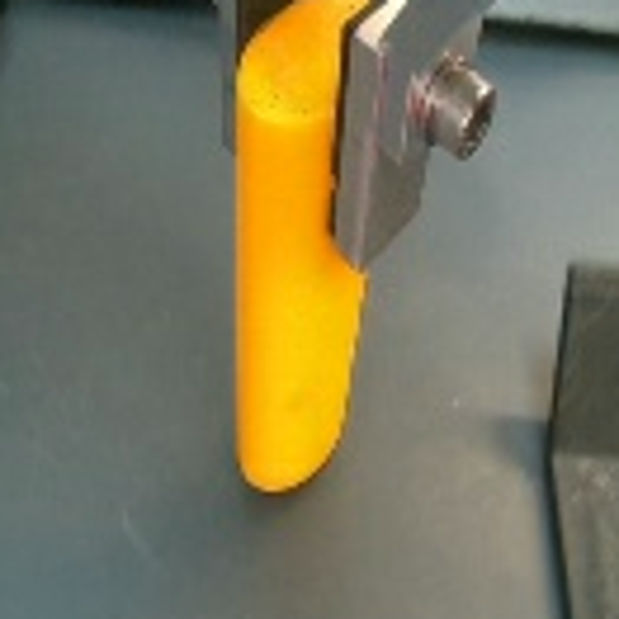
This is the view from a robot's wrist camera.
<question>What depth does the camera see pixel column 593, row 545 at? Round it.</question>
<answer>Approx. 20 centimeters</answer>
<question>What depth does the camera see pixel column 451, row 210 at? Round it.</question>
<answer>Approx. 26 centimeters</answer>
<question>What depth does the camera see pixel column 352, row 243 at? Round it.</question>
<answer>Approx. 13 centimeters</answer>
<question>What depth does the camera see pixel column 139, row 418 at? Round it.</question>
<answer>Approx. 22 centimeters</answer>
